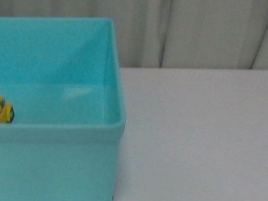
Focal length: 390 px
Prompt: Depth estimate for the surface at column 209, row 149, please.
(a) 0.811 meters
(b) 0.495 meters
Response: b

Prompt: Depth estimate for the surface at column 221, row 197, please.
(a) 0.402 meters
(b) 0.188 meters
Response: a

Prompt: Depth estimate for the surface at column 161, row 71, please.
(a) 0.692 meters
(b) 0.321 meters
(c) 0.472 meters
Response: a

Prompt: Depth estimate for the surface at column 80, row 10, please.
(a) 1.265 meters
(b) 0.641 meters
Response: b

Prompt: Depth estimate for the surface at column 235, row 123, please.
(a) 0.562 meters
(b) 1.198 meters
(c) 2.557 meters
(d) 5.454 meters
Response: a

Prompt: Depth estimate for the surface at column 222, row 79, please.
(a) 1.517 meters
(b) 0.698 meters
(c) 0.321 meters
Response: b

